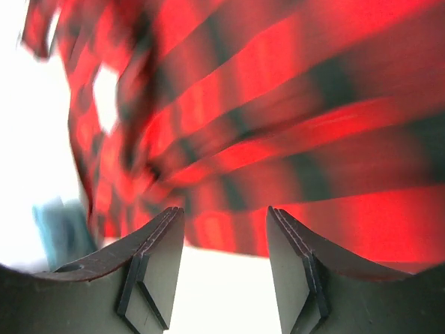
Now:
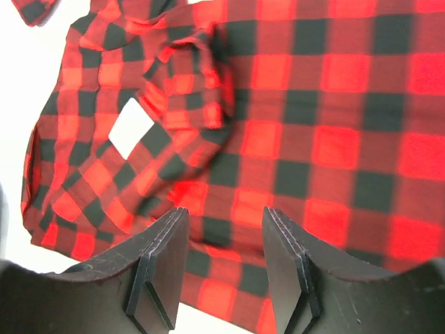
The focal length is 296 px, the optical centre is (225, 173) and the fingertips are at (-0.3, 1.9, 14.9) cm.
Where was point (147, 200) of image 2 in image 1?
[129, 152]
